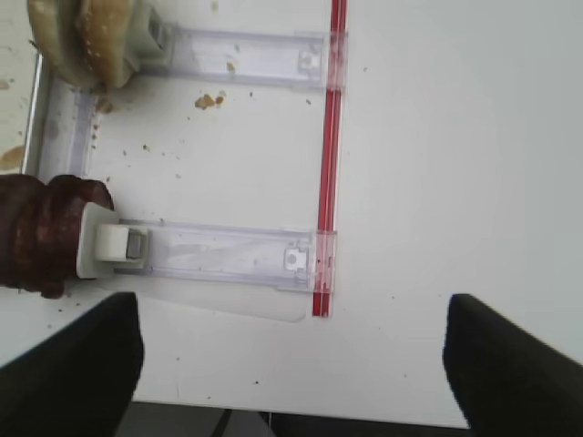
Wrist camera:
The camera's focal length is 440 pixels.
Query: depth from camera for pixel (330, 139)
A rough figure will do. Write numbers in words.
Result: Two hundred ninety-five millimetres
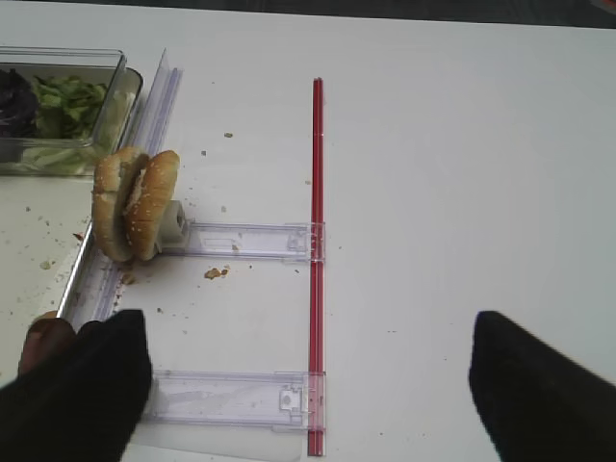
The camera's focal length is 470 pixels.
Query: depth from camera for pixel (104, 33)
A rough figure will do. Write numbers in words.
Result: Five hundred eighty-six millimetres
